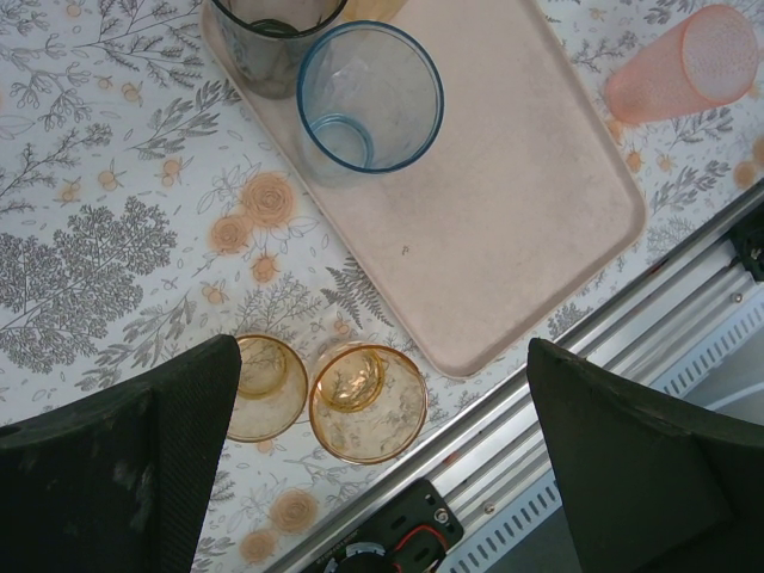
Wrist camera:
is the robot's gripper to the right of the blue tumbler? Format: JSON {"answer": true}
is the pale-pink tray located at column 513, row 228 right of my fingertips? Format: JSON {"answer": true}
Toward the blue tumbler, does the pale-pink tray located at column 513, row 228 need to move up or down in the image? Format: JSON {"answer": "up"}
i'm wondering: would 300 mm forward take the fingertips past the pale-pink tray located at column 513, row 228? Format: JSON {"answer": true}
